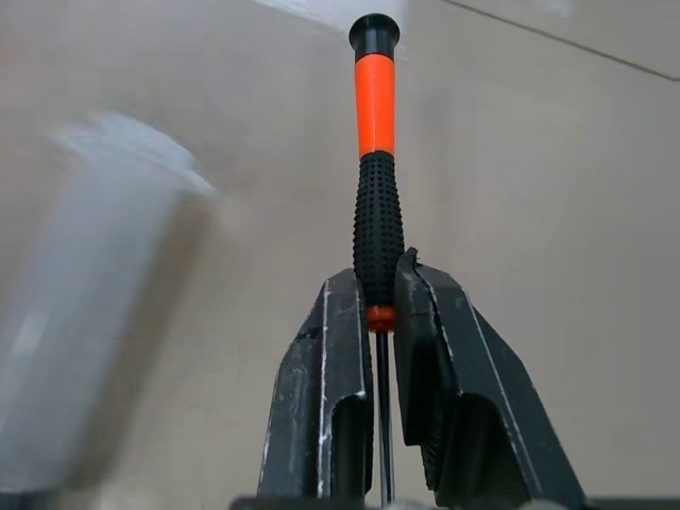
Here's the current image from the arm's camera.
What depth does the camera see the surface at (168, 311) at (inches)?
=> Depth: 6.1 in.
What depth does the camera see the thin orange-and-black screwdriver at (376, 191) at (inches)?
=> Depth: 4.0 in.
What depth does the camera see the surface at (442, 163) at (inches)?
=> Depth: 6.5 in.
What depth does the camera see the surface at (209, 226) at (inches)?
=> Depth: 6.3 in.
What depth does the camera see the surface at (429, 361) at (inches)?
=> Depth: 2.7 in.
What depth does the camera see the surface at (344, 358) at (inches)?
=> Depth: 2.5 in.
